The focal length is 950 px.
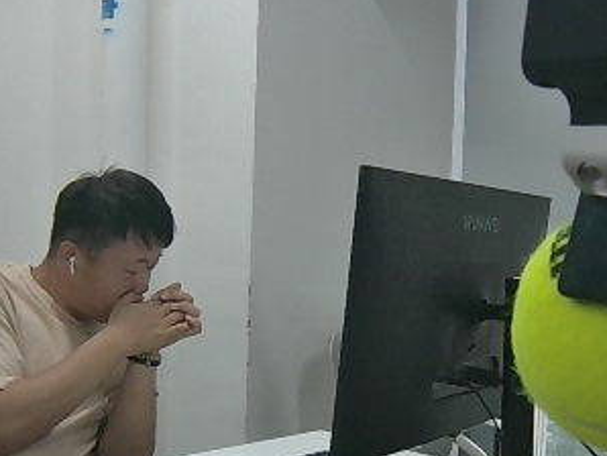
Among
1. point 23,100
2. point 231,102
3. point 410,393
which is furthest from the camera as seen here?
point 23,100

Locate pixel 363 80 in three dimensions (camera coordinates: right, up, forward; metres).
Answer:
(0.166, 0.399, 2.626)

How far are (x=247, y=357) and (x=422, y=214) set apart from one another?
137.5 cm

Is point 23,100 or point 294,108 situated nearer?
point 294,108

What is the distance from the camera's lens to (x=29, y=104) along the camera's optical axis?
8.621ft

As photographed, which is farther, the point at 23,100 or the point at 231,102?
the point at 23,100

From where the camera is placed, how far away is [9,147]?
8.514 feet

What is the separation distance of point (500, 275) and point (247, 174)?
1.211 m

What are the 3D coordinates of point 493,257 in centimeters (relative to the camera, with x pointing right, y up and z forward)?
(24.8, -3.8, 121.9)

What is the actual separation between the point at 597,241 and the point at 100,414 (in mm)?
1537

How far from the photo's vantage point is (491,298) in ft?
4.004

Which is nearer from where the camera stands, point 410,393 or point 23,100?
point 410,393

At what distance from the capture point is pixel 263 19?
2379mm

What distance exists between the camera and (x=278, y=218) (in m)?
2.423

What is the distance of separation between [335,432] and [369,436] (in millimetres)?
64

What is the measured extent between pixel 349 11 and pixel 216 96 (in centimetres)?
44.2

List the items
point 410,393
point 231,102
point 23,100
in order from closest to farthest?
1. point 410,393
2. point 231,102
3. point 23,100

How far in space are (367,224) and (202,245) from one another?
1530 mm

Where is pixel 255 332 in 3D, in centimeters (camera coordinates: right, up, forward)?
(-12.0, -26.3, 237.8)

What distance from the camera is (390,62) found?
8.872 feet

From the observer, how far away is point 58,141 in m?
2.688

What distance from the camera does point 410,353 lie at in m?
1.059

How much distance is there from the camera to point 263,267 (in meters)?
2.394
